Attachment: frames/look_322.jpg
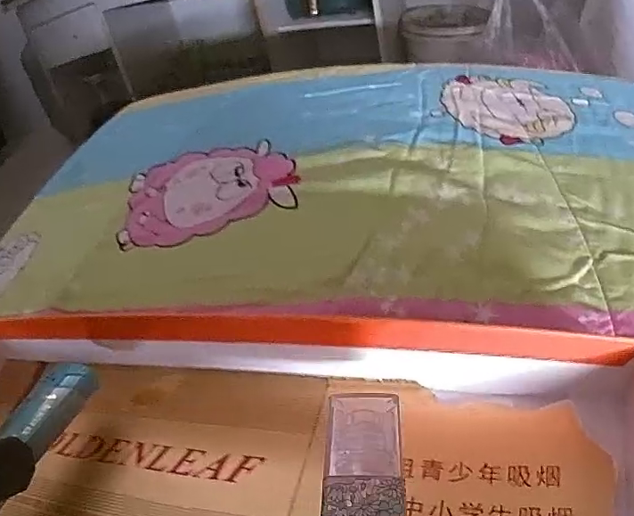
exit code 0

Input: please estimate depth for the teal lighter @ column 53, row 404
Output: That's 0.19 m.
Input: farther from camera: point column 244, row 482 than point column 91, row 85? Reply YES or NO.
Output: NO
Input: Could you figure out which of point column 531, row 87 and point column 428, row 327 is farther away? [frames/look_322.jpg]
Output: Point column 531, row 87, it's more distant.
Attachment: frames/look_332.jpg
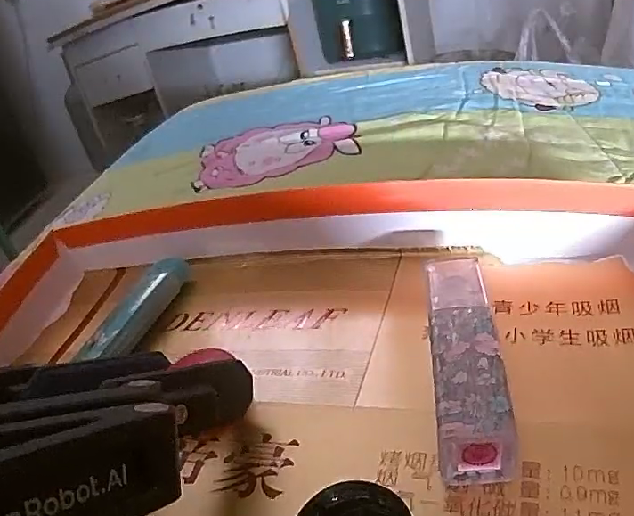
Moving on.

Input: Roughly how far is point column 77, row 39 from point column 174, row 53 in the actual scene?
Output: It's about 0.35 m.
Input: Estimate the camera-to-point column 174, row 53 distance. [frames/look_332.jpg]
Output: Roughly 1.78 m from the viewpoint.
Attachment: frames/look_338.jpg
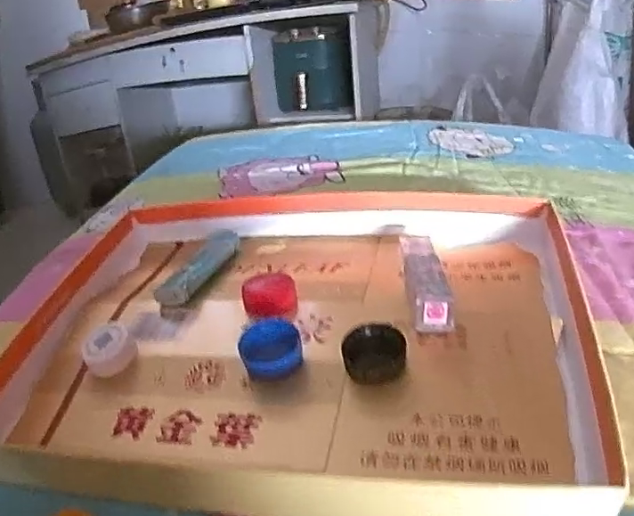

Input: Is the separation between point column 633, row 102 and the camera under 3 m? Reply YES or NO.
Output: YES
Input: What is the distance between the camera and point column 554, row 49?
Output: 1.45 m.
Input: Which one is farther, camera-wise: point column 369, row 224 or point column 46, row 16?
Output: That's point column 46, row 16.
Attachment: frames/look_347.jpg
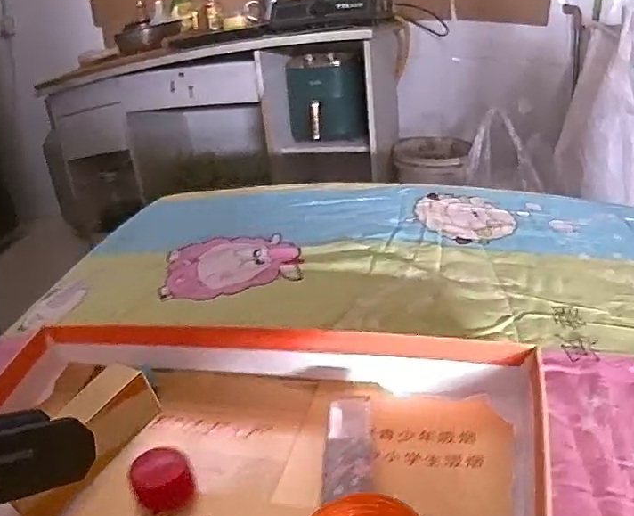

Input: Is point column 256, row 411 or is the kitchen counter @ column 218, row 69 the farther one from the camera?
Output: Farther: the kitchen counter @ column 218, row 69
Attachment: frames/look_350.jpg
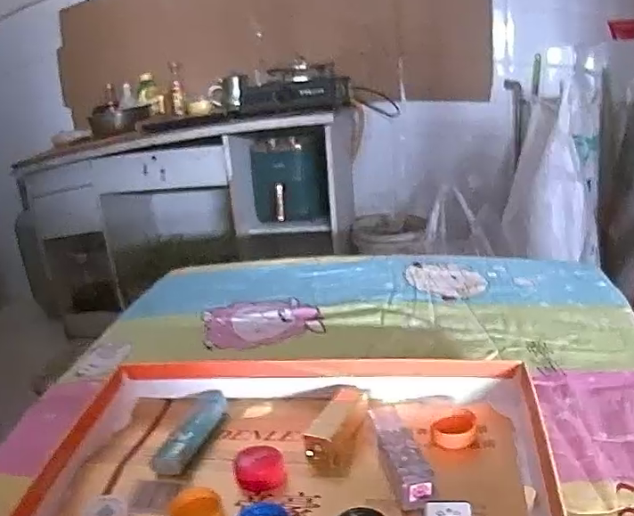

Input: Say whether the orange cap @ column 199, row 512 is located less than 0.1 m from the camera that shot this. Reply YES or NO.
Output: NO
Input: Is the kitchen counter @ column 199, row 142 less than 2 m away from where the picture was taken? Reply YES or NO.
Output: YES
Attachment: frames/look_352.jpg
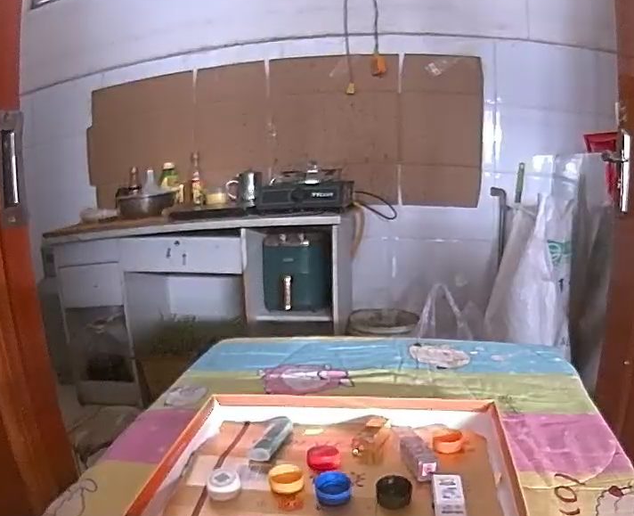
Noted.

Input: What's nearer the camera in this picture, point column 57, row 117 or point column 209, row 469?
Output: Point column 209, row 469 is nearer the lens.
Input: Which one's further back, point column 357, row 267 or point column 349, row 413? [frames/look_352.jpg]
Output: I'd go with point column 357, row 267.
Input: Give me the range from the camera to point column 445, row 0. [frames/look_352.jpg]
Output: Depth: 2.17 m.
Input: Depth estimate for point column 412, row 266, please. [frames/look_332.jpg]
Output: About 0.22 m.
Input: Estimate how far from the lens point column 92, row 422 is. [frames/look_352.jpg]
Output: Maybe 1.43 m.
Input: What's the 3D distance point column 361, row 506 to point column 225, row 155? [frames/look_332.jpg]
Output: Approximately 0.31 m.
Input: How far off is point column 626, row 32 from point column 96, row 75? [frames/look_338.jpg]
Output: approx 1.64 m
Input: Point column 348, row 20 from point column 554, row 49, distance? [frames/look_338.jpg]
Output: My estimate is 0.61 m.
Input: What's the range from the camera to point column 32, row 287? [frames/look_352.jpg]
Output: About 0.45 m.
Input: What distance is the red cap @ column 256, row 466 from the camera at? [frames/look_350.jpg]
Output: The camera is 0.29 m from the red cap @ column 256, row 466.
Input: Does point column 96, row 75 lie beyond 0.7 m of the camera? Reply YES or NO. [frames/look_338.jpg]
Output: YES
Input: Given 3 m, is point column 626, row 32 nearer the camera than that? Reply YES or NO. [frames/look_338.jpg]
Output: YES
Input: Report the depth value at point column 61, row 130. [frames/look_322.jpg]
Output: 2.10 m or so.
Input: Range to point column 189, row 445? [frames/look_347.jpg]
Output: Approximately 0.26 m.
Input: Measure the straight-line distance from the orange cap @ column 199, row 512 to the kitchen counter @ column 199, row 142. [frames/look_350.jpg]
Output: Just about 1.59 m.
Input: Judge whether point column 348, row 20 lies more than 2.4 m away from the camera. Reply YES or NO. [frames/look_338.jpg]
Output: NO
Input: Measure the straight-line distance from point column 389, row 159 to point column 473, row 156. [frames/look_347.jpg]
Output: It's about 0.59 m.
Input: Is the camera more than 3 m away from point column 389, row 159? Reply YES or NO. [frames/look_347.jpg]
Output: NO
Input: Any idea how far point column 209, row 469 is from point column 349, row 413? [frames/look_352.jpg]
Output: Best guess: 0.16 m.
